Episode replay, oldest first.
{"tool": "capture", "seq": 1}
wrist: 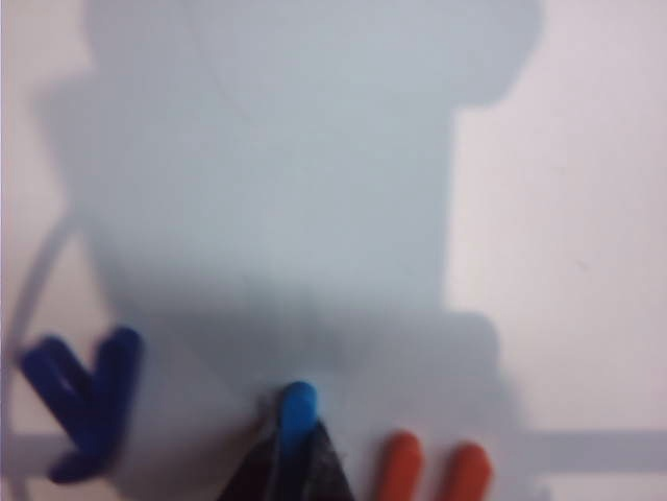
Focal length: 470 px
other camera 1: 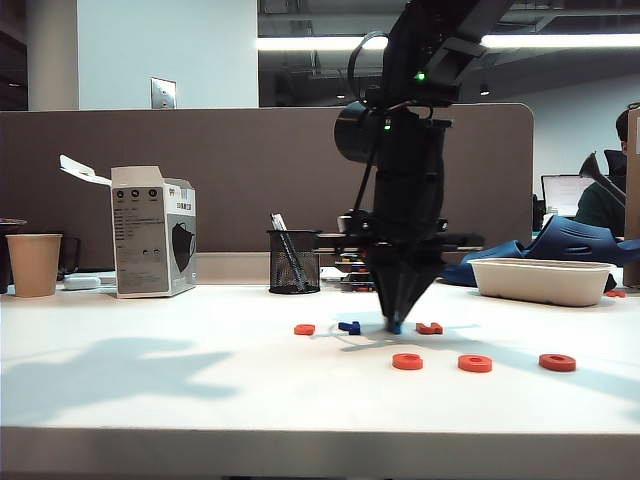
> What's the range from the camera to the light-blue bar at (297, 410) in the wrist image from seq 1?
About 9.4 centimetres from the camera.
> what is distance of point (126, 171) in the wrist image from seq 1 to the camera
Maybe 9.0 centimetres.
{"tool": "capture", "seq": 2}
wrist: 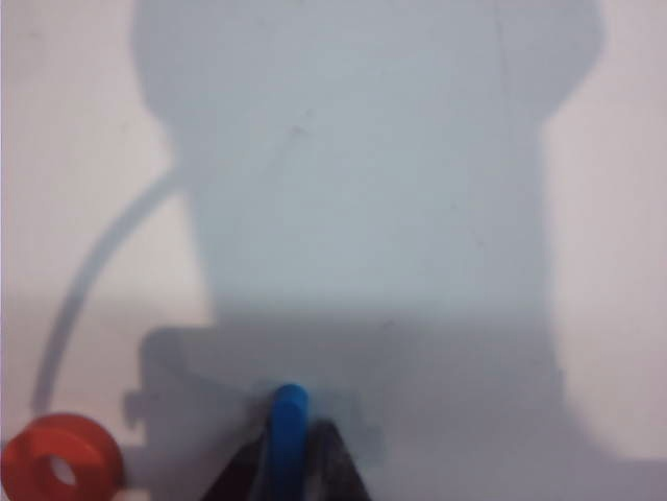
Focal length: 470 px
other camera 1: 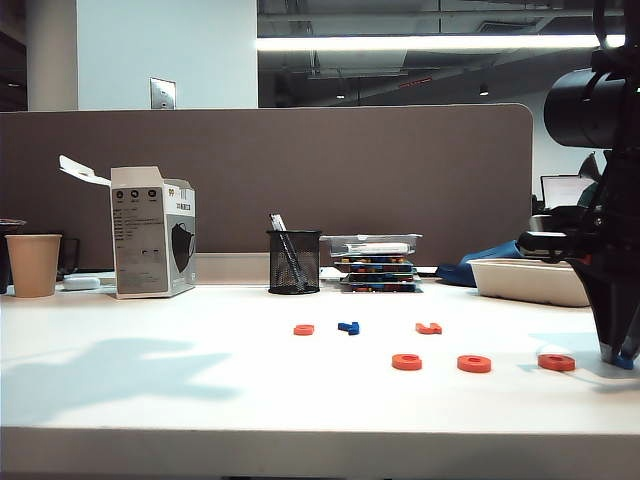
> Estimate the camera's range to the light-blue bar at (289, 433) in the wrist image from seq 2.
The camera is 9.0 centimetres from the light-blue bar at (289, 433) in the wrist image from seq 2.
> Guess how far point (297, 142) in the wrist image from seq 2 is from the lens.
Around 8.7 centimetres.
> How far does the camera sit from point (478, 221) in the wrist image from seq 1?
I'd estimate 9.3 centimetres.
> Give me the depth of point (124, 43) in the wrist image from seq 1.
Roughly 8.6 centimetres from the viewpoint.
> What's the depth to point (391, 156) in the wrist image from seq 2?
Looks like 8.7 centimetres.
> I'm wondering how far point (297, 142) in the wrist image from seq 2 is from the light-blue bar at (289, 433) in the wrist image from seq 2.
roughly 5.5 centimetres
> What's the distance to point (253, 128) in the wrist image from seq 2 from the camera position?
Somewhere near 8.7 centimetres.
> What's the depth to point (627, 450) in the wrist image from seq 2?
About 10.0 centimetres from the camera.
